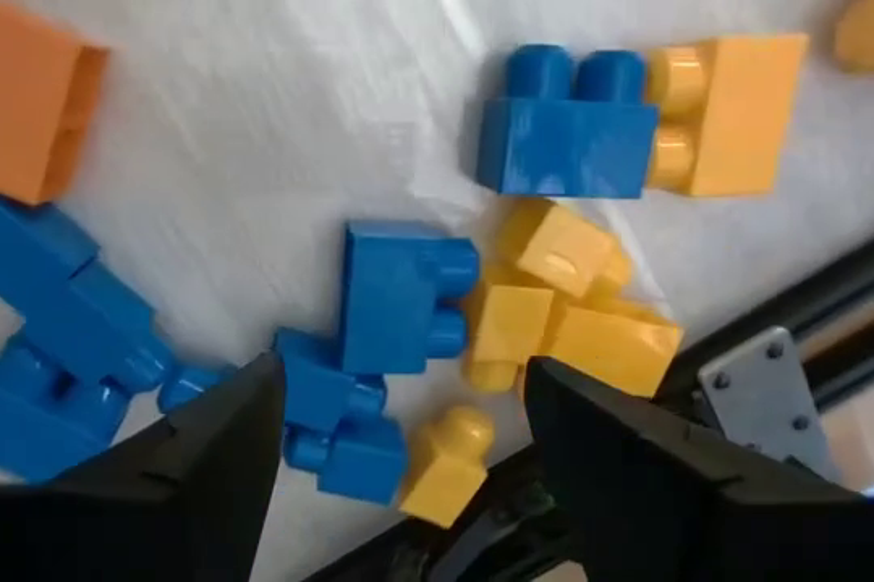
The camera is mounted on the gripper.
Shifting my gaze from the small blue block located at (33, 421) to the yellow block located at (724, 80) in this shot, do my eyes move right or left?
right
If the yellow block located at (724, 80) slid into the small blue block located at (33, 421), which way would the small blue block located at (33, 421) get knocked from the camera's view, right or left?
left
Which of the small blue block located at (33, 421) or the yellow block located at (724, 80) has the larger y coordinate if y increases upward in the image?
the yellow block
